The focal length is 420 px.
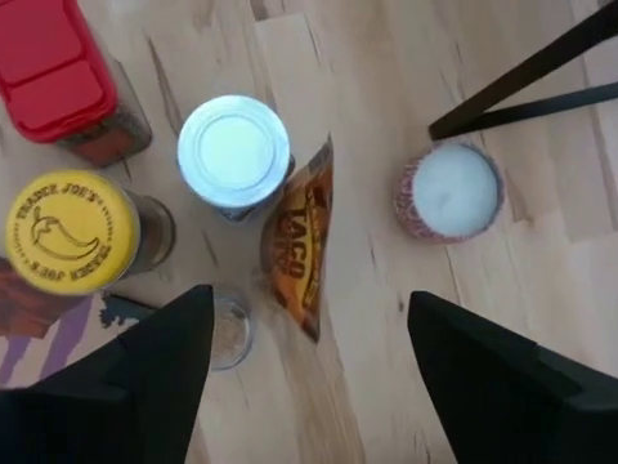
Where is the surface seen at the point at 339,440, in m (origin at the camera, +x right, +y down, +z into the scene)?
(0.019, 0.137, 0.275)

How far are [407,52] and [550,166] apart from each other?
0.127 meters

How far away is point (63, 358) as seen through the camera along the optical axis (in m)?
0.242

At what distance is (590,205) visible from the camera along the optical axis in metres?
0.306

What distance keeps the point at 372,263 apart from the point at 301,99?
0.387ft

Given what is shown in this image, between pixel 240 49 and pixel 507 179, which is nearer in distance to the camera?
pixel 240 49

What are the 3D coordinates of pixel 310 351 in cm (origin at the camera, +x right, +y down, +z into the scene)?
(0.1, 7.8, 27.4)

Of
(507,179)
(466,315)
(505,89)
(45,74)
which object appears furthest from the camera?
(507,179)

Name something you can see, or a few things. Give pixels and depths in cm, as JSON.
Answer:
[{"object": "spices", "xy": [234, 152], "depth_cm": 16.2}]

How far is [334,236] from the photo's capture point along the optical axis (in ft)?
0.910

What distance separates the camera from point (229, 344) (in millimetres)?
207

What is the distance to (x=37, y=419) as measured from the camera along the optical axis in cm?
3.6

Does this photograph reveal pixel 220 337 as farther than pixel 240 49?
No

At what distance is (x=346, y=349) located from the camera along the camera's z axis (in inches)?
10.93

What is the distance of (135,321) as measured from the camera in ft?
0.821

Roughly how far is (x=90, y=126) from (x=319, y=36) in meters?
0.163

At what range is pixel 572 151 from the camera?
30.5 centimetres
